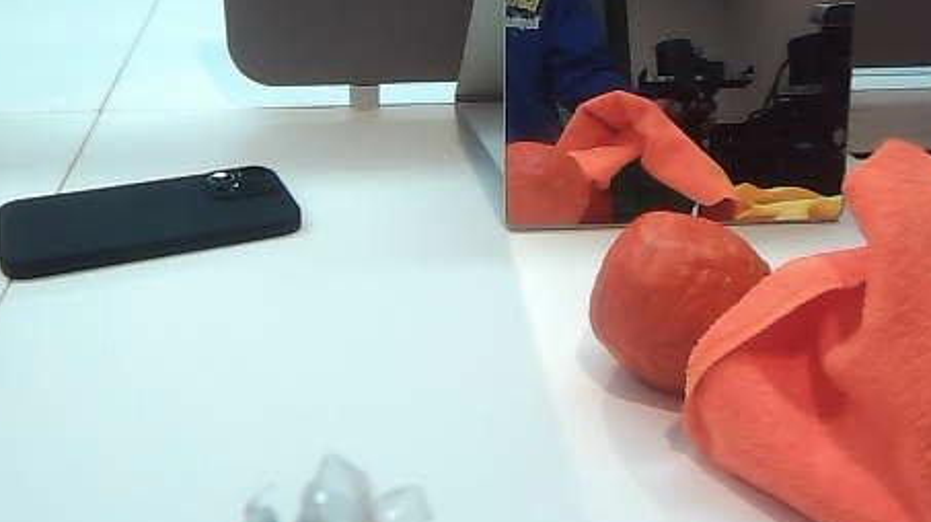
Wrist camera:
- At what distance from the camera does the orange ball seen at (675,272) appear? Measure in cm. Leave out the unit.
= 36.5
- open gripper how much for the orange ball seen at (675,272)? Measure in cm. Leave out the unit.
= 4.8
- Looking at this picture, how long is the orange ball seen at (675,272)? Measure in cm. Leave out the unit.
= 6.9
